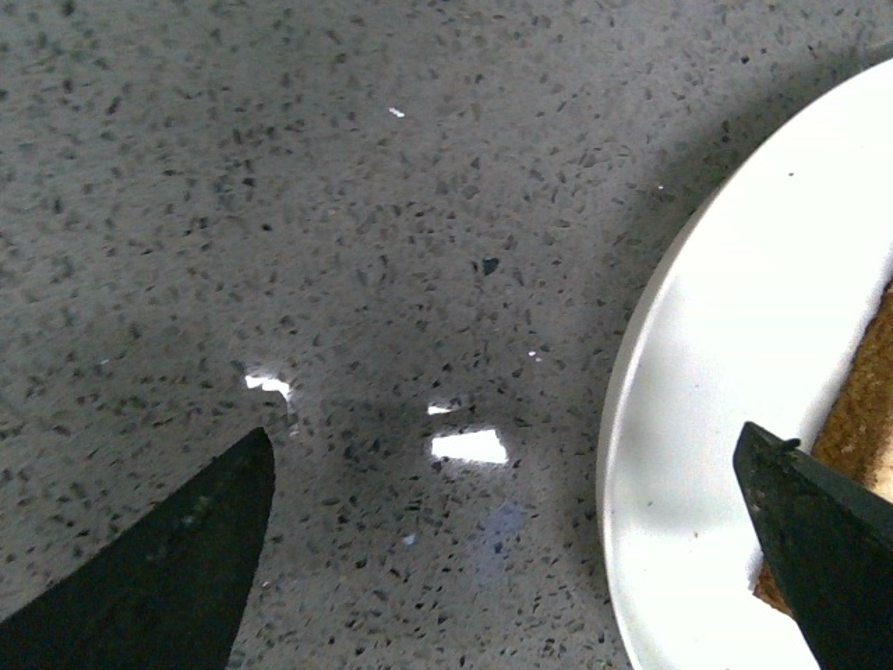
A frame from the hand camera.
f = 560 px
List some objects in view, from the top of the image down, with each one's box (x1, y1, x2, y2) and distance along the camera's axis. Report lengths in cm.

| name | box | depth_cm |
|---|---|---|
| white plate | [597, 63, 893, 670] | 13.0 |
| brown bread slice | [755, 283, 893, 616] | 13.0 |

